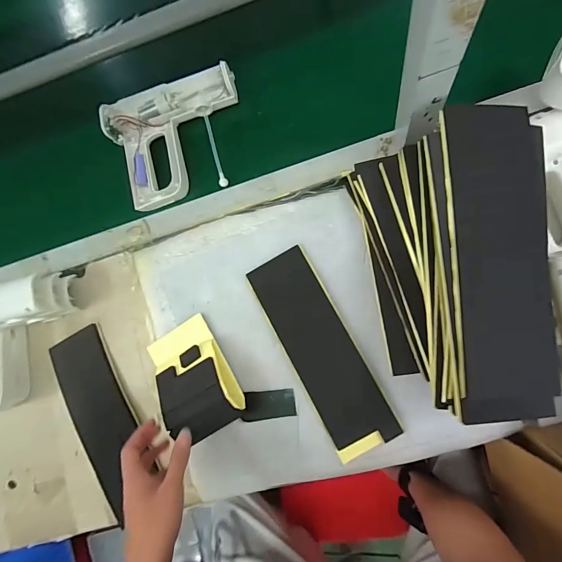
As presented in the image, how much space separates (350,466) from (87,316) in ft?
1.550

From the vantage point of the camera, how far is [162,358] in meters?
0.551

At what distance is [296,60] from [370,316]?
496mm

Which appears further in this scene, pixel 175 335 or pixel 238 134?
pixel 238 134

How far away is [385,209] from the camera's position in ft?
1.446

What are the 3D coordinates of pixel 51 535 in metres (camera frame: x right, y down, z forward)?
(-0.349, 0.391, 0.608)

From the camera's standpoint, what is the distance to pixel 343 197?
0.512 meters

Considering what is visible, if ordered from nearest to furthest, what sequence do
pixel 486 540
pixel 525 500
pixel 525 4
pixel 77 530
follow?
pixel 486 540
pixel 525 500
pixel 525 4
pixel 77 530

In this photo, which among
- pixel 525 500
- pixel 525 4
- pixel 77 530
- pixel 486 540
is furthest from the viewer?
pixel 77 530

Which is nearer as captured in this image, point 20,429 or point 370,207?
point 370,207

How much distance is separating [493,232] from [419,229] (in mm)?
81

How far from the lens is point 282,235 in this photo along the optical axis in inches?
21.07

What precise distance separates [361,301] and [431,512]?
0.306 m

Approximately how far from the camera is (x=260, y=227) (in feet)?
1.762

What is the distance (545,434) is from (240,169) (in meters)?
0.634

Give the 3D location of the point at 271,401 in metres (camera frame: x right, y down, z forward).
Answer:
(-0.011, 0.175, 0.533)

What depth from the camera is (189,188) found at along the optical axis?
59.2 centimetres

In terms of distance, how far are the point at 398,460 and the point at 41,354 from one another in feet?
1.928

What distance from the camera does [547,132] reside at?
39.5 cm

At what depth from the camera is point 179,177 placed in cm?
58.9

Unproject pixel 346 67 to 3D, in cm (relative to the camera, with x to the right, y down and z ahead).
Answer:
(13.1, -42.2, 64.8)

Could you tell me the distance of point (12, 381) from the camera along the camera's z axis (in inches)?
23.77
